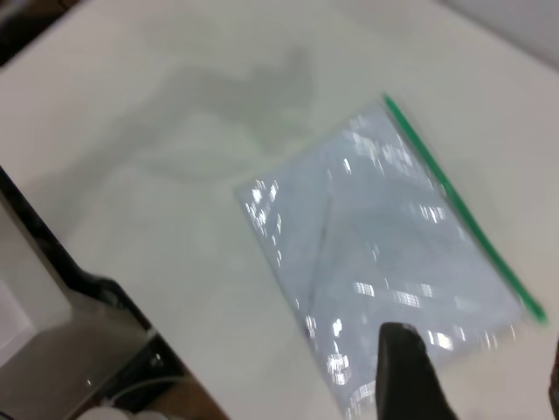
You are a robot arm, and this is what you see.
Query: Pixel (345, 386) is how far from the camera (metres)? Format: JSON
Result: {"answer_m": 0.572}
Query: Is the bag located at (385, 236) nearer to the camera than pixel (193, 173), or the other way round? Format: JSON
Result: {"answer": "bag located at (385, 236)"}
Query: how far is it the bag located at (385, 236) to pixel (400, 269)
(Unit: metres) Format: JSON
Result: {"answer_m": 0.042}
Query: Check: pixel (436, 205) nearer than 1 metre to camera? Format: JSON
Result: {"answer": true}
Query: What's the distance to pixel (324, 100) from the camera position (metres)? Format: JSON
Result: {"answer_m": 0.710}
Query: Is pixel (400, 269) nearer the camera than pixel (186, 111), or is it the reverse? Format: JSON
Result: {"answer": "pixel (400, 269)"}
Query: Let me check the distance from pixel (436, 205) to pixel (186, 111). (Unit: metres) Format: JSON
Result: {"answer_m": 0.366}
Query: Pixel (134, 208) — depth (metres)? Format: JSON
Result: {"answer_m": 0.716}
